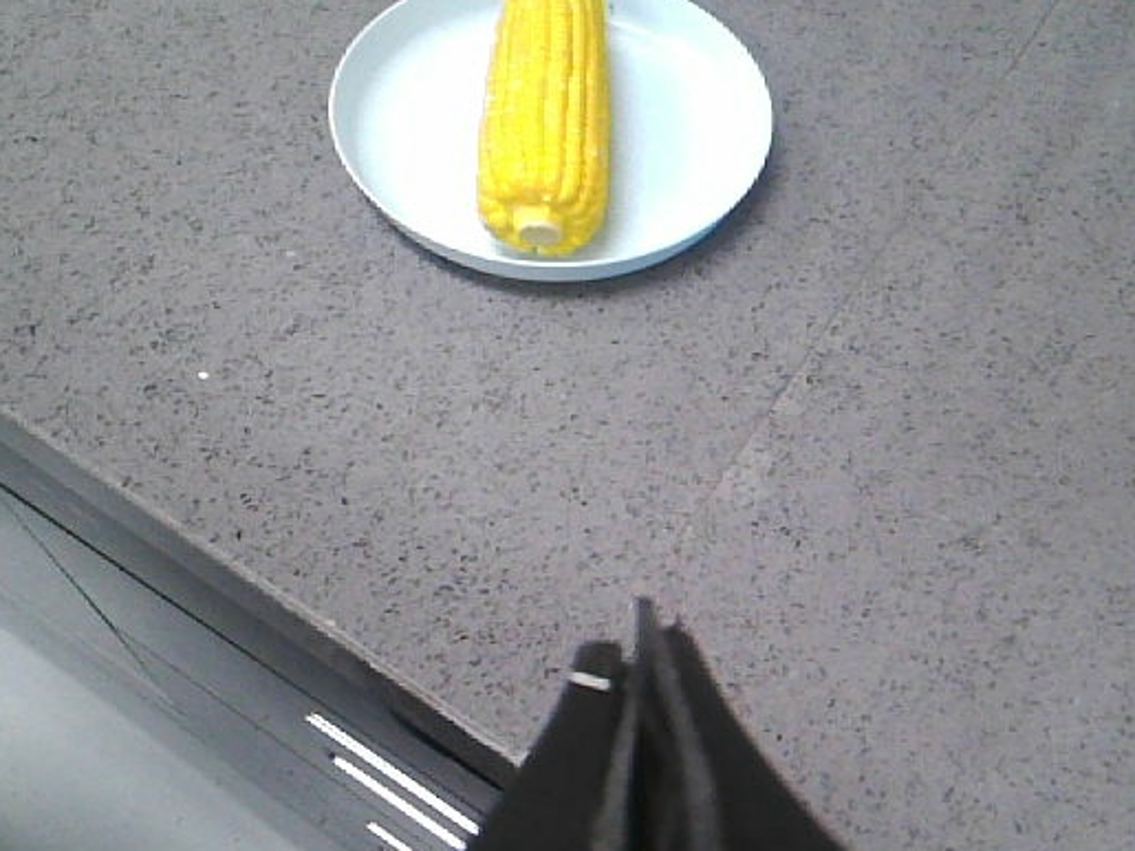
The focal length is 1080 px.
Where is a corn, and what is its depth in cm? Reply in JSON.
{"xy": [543, 173], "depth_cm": 39.7}
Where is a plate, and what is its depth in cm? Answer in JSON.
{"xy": [688, 142], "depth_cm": 47.1}
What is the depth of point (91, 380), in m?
0.39
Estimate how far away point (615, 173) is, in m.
0.46
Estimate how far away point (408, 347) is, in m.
0.41
